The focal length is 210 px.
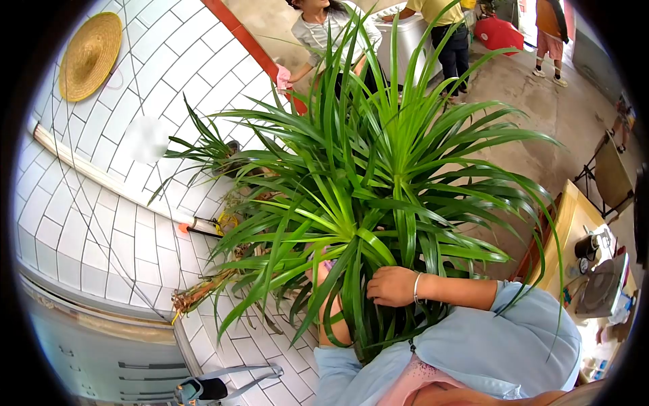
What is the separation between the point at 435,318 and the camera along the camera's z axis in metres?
0.362

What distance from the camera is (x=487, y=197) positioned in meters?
0.352

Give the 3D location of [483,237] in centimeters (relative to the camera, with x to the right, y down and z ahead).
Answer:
(109.9, 15.8, 123.0)

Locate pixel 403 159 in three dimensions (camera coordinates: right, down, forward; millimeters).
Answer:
(176, -142, 490)

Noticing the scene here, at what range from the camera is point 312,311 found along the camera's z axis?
333mm

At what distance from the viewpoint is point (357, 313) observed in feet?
1.072

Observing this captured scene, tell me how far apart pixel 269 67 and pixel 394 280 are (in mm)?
1251

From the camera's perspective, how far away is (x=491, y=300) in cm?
28.0

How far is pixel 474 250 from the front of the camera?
40.5cm

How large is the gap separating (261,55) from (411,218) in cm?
116.4

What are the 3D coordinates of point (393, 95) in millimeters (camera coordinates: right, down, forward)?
(138, -273, 404)

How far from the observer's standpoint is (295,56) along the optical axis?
4.203 feet

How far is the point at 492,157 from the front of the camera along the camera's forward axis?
142.4cm

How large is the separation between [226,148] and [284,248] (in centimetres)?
80.4

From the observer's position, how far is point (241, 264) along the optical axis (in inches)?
17.09

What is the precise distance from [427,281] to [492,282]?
13.9 centimetres

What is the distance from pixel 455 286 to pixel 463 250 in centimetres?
12.5
